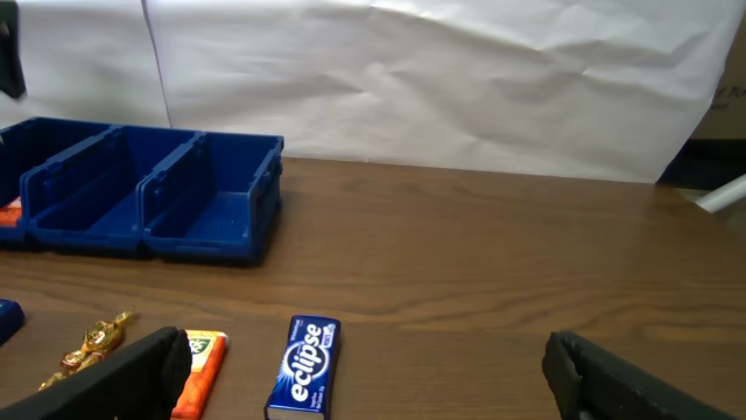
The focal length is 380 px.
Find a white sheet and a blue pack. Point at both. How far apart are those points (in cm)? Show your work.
White sheet: at (529, 86), depth ~ 55.5 cm
Blue pack: at (301, 392), depth ~ 23.7 cm
Gap across the image ~ 40.4 cm
Depth gap = 55.5 - 23.7 = 31.8 cm
Distance = sqrt(gap across the image**2 + depth gap**2) = sqrt(40.4**2 + 31.8**2) = 51.4 cm
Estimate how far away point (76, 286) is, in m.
0.328
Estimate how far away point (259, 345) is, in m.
0.293
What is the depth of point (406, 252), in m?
0.414
